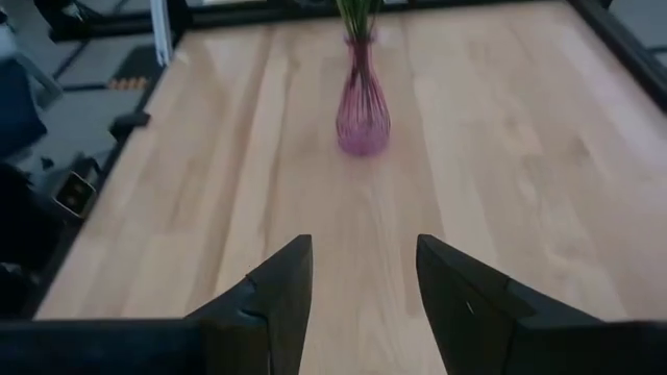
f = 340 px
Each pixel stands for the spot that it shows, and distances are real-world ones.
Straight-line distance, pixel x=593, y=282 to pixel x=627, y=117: 25.2 centimetres.
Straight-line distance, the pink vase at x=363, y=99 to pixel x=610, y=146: 30.3 centimetres.
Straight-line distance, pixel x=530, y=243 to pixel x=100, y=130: 206.7 centimetres.
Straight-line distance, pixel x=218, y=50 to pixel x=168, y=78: 10.4 centimetres.
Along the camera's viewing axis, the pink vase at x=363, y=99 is 38.0 centimetres out.
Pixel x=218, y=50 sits 60.7 centimetres from the camera.
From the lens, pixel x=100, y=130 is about 177.2 centimetres away.
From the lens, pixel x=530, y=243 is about 33.6 centimetres away.
